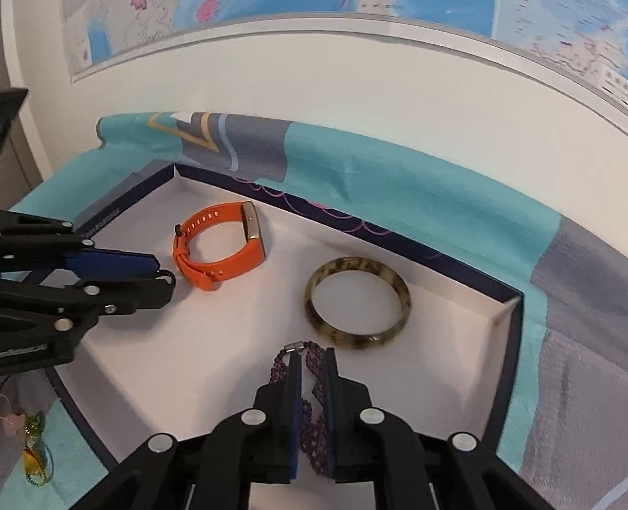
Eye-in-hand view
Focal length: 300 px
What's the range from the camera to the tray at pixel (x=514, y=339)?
4.9 inches or so.
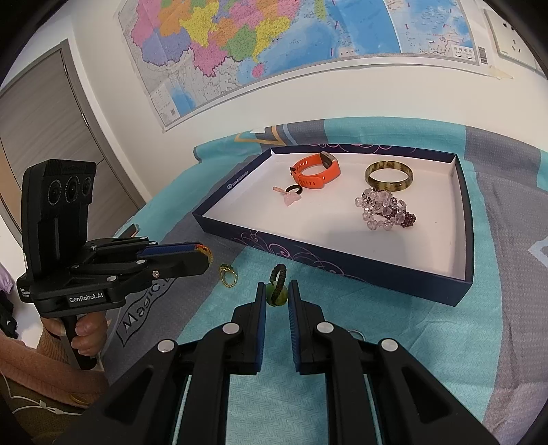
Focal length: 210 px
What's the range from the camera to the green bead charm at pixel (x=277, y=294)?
4.9 inches or so.
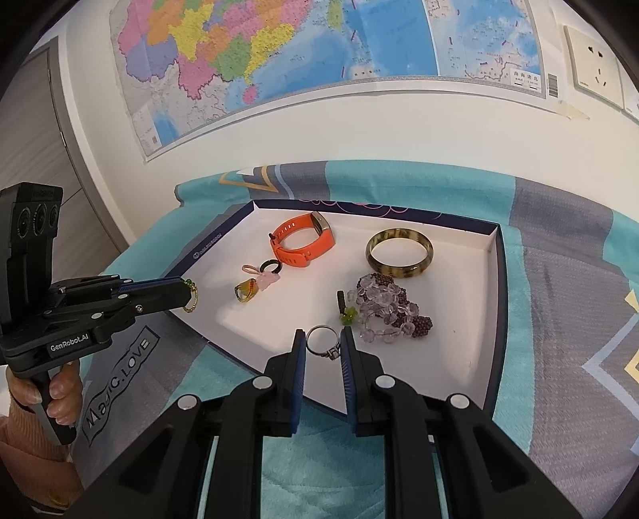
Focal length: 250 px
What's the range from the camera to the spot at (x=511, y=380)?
4.4 inches or so.
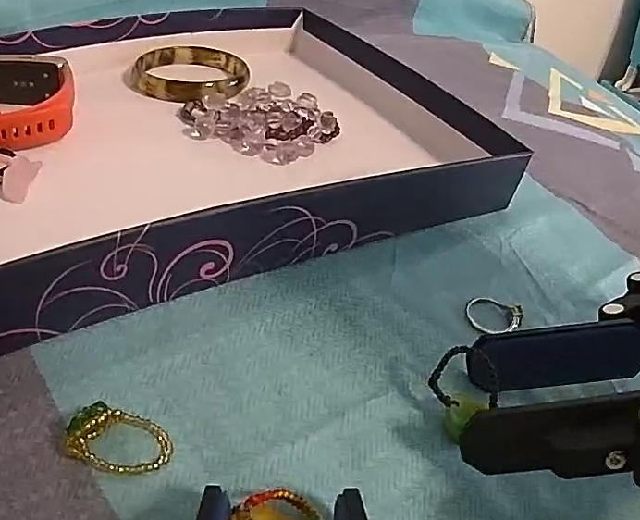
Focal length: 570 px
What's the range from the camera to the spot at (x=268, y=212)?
6.5 inches or so.
